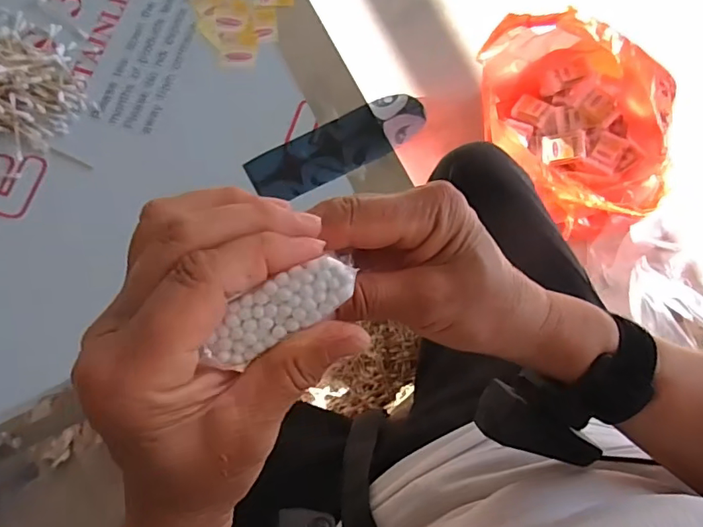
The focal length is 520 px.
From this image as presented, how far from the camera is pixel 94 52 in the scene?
0.606 metres

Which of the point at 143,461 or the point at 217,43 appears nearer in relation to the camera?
the point at 143,461

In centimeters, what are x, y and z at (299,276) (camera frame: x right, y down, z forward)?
(-1.7, 0.5, 18.1)

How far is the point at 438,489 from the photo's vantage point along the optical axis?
31.0 centimetres

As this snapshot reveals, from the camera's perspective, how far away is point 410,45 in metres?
1.099

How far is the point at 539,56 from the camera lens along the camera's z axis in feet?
3.136

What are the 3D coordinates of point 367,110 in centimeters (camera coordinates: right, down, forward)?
(2.0, -16.2, 56.6)

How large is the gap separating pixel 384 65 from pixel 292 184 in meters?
0.636

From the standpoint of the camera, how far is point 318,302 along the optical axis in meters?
0.183

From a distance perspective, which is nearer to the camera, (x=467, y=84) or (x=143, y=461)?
(x=143, y=461)

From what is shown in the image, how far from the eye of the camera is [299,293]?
18.2 cm

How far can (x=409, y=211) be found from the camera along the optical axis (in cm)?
22.0

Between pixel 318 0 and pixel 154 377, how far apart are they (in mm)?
1117

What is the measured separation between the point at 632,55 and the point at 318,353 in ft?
2.931

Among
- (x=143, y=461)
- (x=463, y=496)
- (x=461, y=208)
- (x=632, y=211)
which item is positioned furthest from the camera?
(x=632, y=211)

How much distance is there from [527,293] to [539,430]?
3.42 inches

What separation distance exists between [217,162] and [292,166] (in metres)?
0.089

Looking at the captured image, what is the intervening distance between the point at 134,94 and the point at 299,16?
195 millimetres

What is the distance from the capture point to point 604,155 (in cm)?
87.9

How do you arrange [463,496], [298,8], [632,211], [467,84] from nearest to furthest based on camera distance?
[463,496], [298,8], [632,211], [467,84]

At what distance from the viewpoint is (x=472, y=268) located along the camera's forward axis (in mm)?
222

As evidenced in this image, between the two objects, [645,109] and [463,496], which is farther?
[645,109]

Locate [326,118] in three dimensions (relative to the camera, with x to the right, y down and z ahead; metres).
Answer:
(-0.024, -0.152, 0.567)
